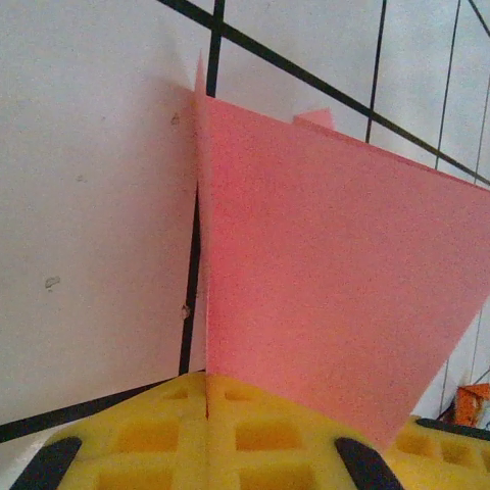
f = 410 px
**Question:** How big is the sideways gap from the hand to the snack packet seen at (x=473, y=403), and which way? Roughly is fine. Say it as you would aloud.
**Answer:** Right: twenty-four centimetres.

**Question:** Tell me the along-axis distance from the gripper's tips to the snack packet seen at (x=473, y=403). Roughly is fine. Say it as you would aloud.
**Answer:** Nineteen centimetres.

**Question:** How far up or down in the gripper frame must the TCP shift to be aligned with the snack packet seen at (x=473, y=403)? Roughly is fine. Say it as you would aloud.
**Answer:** Down: twenty-one centimetres.

